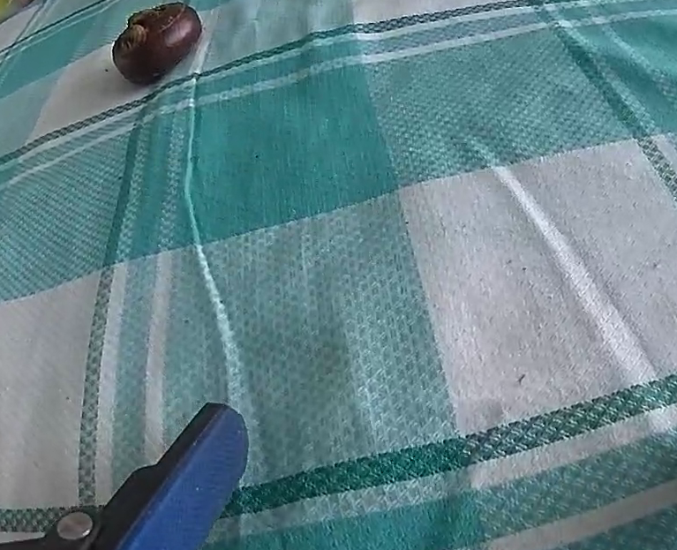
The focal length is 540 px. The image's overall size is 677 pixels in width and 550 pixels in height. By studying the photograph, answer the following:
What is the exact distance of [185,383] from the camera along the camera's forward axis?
135 mm

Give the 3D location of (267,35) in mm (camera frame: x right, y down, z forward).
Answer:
(-37, -106, 229)

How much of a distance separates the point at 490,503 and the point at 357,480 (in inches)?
1.10

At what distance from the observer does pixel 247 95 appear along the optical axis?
0.666ft

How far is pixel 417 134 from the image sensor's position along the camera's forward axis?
16.7 centimetres

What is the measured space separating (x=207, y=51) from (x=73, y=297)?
133 millimetres

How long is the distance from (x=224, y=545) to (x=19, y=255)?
142mm

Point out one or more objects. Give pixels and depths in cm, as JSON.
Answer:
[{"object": "dark round fruit", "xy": [156, 43], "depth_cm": 21.9}]

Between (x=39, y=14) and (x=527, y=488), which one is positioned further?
(x=39, y=14)

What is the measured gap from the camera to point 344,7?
0.229m

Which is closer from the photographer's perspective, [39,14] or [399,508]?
[399,508]

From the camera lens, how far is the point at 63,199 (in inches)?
7.75

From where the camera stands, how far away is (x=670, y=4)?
18.3cm

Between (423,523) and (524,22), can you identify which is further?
(524,22)

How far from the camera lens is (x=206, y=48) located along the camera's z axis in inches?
9.40

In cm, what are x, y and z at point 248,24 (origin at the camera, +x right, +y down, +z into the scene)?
(-4.9, -11.9, 24.3)

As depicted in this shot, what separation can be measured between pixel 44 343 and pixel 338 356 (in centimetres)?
10.1

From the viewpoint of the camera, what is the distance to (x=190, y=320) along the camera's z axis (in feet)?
0.480
